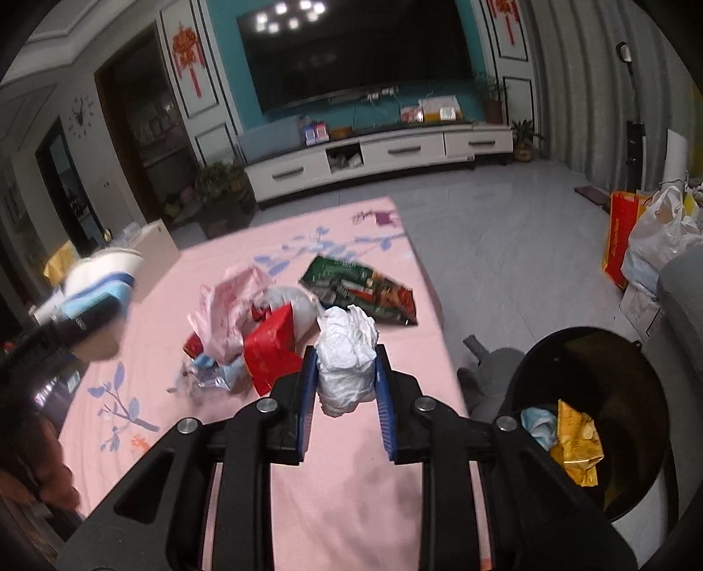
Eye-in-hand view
Any idea how wide the white plastic bag at [345, 345] is, in centimetres? Reply in plain English.
=> The physical width of the white plastic bag at [345, 345] comes out to 2.3 centimetres.
Which is the more distant of the green snack bag at [342, 284] and the white plastic bag at [345, 345]? Reply in plain English.
=> Of the green snack bag at [342, 284] and the white plastic bag at [345, 345], the more distant from the viewpoint is the green snack bag.
Distance of the red wrapper at [269, 357] from the lens, in centimetres? Reply in plain English.
=> The camera is separated from the red wrapper at [269, 357] by 25.8 centimetres.
